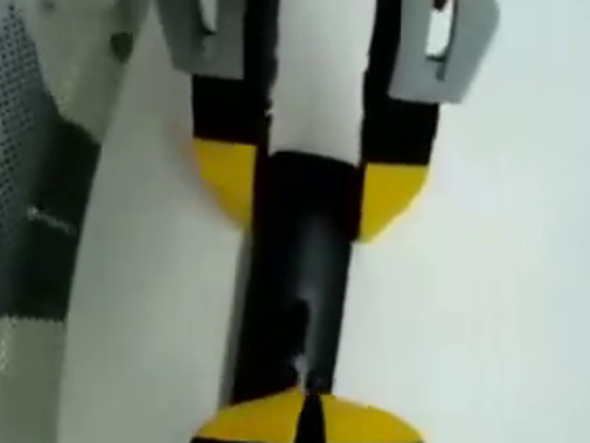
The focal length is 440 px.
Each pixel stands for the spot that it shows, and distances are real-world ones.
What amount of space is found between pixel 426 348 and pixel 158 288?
0.385ft

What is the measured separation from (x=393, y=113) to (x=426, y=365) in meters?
0.115

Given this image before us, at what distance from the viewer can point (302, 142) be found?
190 mm

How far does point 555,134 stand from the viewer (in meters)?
0.197

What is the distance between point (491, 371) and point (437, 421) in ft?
0.110

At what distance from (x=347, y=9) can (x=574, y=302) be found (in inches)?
7.39

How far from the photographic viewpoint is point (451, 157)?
0.633ft

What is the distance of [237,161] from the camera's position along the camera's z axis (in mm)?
142

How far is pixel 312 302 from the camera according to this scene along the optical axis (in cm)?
16.6

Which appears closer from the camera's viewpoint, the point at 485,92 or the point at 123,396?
the point at 123,396

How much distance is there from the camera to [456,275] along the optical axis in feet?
0.609

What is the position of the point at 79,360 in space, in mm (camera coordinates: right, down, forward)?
(-95, 64, 173)

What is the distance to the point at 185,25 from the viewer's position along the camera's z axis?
10.9 centimetres

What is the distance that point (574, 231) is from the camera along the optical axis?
190 millimetres

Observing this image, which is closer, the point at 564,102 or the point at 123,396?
the point at 123,396

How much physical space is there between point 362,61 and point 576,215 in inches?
5.28

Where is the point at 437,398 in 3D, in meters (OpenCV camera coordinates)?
(0.062, 0.080, 0.178)

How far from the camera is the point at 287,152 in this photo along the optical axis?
17.5 cm

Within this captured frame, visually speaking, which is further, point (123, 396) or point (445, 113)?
point (445, 113)

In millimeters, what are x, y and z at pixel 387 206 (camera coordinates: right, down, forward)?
(31, -5, 147)
